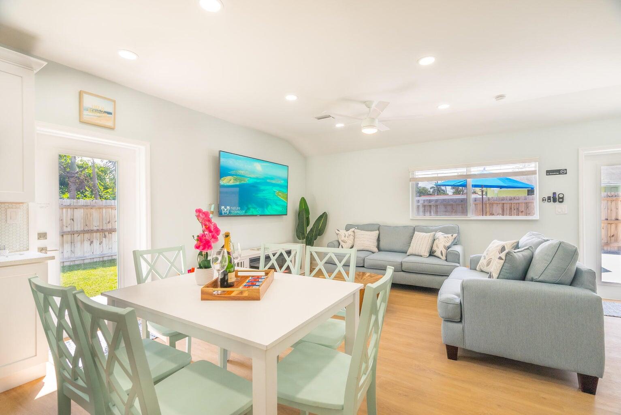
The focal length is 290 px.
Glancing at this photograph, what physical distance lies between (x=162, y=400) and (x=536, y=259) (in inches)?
100

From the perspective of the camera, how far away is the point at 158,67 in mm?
2596

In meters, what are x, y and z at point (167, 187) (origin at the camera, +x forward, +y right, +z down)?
(3.42, -1.68, -0.23)

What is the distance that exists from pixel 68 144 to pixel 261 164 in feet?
8.18

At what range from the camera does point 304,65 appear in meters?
2.59

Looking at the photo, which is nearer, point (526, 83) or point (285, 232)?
point (526, 83)

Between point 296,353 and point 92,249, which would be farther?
point 92,249

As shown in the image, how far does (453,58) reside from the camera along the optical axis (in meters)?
2.46

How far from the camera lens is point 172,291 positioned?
5.45ft

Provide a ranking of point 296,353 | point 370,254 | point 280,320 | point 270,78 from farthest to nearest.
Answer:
point 370,254
point 270,78
point 296,353
point 280,320

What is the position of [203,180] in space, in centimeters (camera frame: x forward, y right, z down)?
(388, -142, -35)

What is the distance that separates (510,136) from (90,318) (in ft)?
17.2

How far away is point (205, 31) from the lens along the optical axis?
2.08 m

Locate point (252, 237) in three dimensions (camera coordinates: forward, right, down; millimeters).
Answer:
(4703, -937, 478)

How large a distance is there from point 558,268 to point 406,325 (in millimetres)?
1459

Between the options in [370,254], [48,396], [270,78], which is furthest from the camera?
[370,254]

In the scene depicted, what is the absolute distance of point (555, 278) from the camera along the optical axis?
2076 mm

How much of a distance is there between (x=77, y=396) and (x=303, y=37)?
2432 mm

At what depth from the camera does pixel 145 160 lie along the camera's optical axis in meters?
3.17

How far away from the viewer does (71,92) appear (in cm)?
260

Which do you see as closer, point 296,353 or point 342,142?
point 296,353

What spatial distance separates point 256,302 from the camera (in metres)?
1.47

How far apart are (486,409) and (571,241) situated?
344 cm
